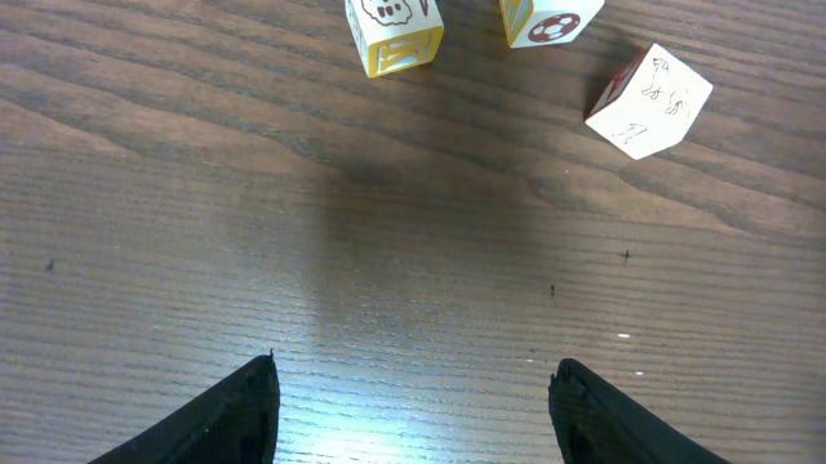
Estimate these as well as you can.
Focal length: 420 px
Query: Which way and how far, horizontally and vertically, to line the fingers up with the pale cube at <543, 21>? Give it in centimetres. Reply in plain English.
Result: Approximately 5.2 cm right and 7.5 cm up.
Query: How far must I push the gripper forward so the fingertips line up with the pale cube at <543, 21>? Give it in centimetres. Reply in plain English.
Result: The pale cube at <543, 21> is 11.9 cm ahead.
Query: Is the gripper to the left of the white bee block at <654, 96> in the image? (yes/no)
Result: yes
